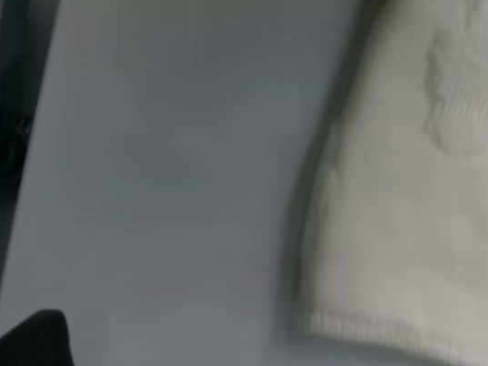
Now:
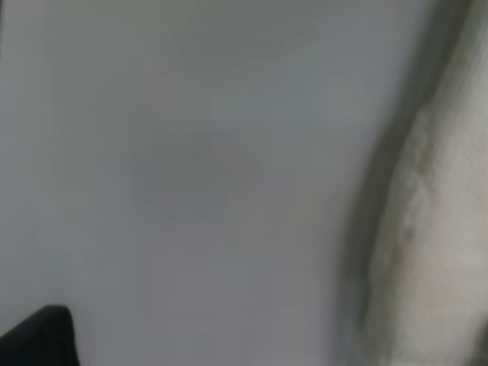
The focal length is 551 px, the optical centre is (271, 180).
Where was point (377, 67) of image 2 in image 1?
[306, 97]
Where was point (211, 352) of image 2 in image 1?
[184, 309]
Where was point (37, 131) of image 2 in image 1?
[69, 134]
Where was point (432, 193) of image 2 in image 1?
[342, 181]
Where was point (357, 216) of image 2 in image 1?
[294, 203]
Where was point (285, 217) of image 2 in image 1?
[242, 202]
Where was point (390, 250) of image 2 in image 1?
[315, 223]
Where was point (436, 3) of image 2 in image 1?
[343, 56]
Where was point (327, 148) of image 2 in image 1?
[272, 152]
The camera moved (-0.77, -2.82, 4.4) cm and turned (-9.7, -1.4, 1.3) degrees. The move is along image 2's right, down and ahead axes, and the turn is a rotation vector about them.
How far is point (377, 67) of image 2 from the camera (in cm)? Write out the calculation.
In image 1: (306, 97)
Lens distortion: small
Without the rotation = (306, 97) rotated by (9.7, 1.4, -1.3) degrees = (318, -3)
Parallax in y = -3 - 67 = -70 px
Pixels from centre = -3 - 180 = -183 px
Depth = (focal length · move down - pixels from centre · move ahead) / parallax = (551 · (-2.82) - (-183) · 4.4) / (-70) = (-1553.82 - (-805.2)) / (-70) = -748.62 / (-70) = 10.7 cm
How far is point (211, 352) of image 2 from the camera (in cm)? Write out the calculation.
In image 1: (184, 309)
Lens distortion: small
Without the rotation = (184, 309) rotated by (9.7, 1.4, -1.3) degrees = (202, 215)
Parallax in y = 215 - 352 = -137 px
Pixels from centre = 215 - 180 = 35 px
Depth = (focal length · move down - pixels from centre · move ahead) / parallax = (551 · (-2.82) - 35 · 4.4) / (-137) = (-1553.82 - 154) / (-137) = -1707.82 / (-137) = 12.5 cm
